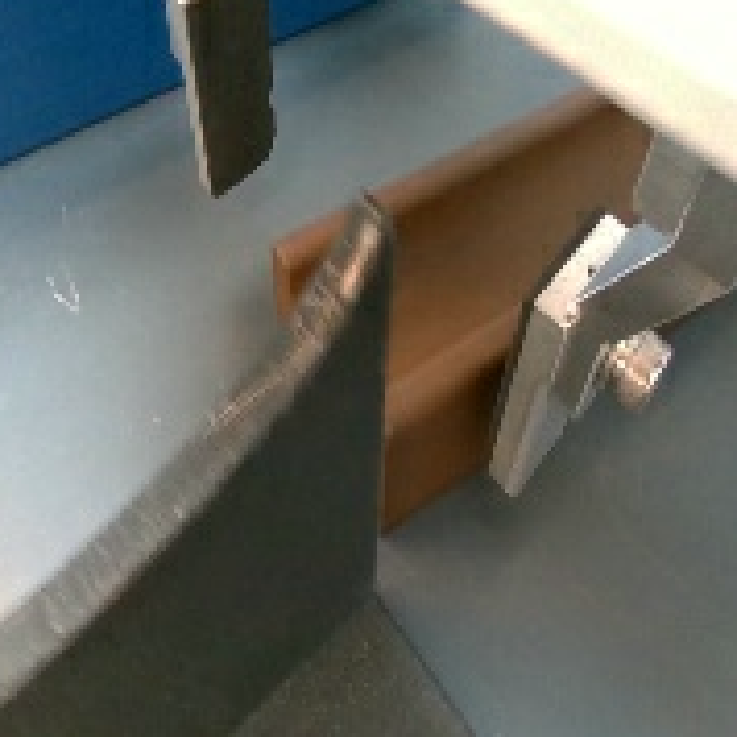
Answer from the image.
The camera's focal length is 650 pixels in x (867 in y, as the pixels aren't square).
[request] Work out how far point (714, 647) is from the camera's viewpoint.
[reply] Estimated at 130 mm.
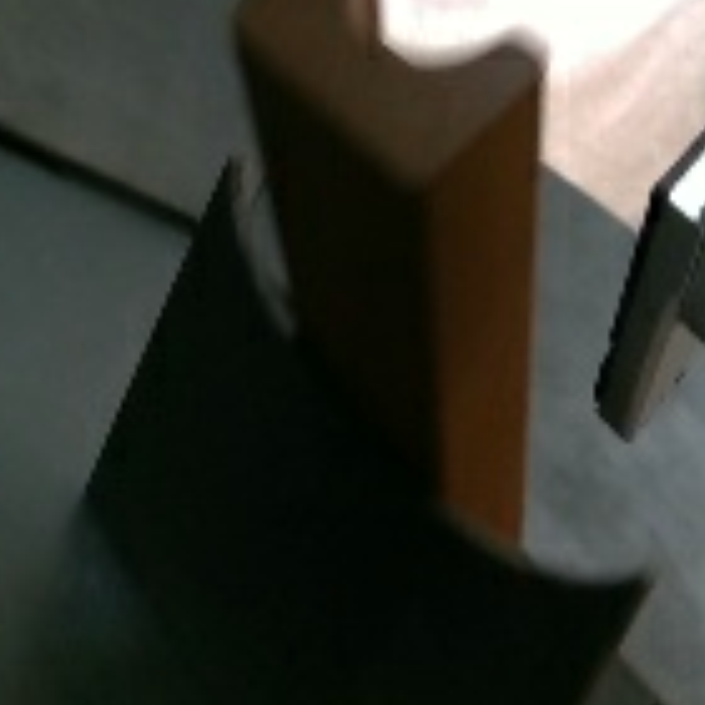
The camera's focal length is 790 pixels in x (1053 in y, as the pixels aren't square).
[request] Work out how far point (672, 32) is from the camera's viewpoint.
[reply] Estimated at 574 mm.
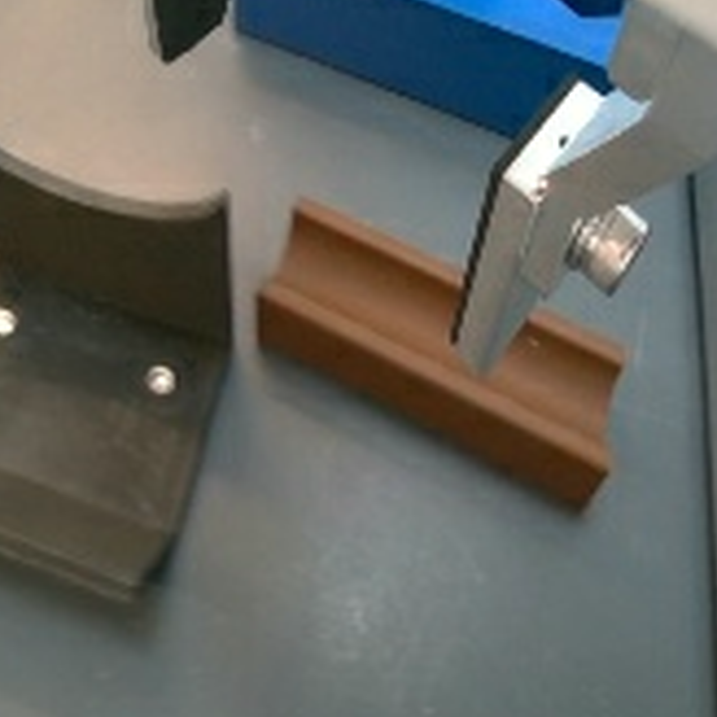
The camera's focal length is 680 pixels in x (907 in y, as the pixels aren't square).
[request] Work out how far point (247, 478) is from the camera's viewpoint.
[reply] Estimated at 283 mm.
